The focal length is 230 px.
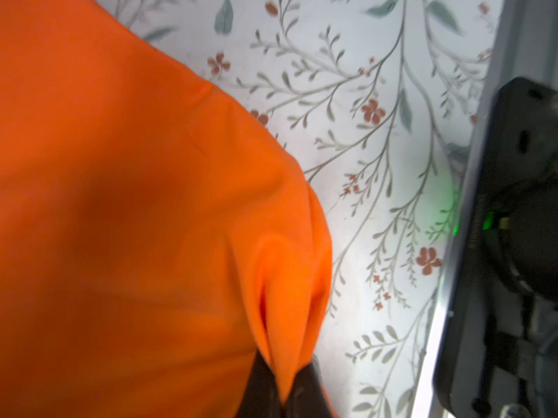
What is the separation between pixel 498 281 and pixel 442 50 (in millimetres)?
145

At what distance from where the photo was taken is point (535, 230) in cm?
11.6

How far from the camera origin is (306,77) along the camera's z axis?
0.153 metres

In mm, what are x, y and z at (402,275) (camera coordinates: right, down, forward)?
(72, 36, 136)

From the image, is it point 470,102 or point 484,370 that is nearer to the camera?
point 484,370

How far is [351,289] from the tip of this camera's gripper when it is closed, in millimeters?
56

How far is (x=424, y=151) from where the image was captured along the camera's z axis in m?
0.150

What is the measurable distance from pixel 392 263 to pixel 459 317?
4.3cm

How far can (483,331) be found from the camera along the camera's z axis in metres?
0.125

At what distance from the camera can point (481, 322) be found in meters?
0.126

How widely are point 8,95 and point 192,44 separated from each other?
10.4 centimetres

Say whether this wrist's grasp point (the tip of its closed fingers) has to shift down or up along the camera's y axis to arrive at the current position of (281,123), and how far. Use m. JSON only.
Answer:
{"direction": "up", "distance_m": 0.100}

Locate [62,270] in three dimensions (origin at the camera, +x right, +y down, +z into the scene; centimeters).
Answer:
(-11.3, 3.0, 12.2)

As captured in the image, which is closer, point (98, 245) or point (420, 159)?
point (98, 245)

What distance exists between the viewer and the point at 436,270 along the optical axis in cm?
13.8

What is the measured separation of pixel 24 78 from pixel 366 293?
0.733ft

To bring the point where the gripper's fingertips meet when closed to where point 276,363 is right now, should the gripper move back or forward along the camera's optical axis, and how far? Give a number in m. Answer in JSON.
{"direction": "back", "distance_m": 0.022}

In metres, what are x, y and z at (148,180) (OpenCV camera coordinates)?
(-0.073, -0.015, 0.131)

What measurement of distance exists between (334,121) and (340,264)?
0.273 ft

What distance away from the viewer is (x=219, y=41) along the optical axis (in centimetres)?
15.3

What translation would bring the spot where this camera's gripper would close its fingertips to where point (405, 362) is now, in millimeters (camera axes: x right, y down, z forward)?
(69, 29, 33)

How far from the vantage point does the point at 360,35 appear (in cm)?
16.0

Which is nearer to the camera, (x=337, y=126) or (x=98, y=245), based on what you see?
(x=98, y=245)

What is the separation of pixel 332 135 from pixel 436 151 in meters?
0.068

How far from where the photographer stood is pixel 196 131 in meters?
0.139
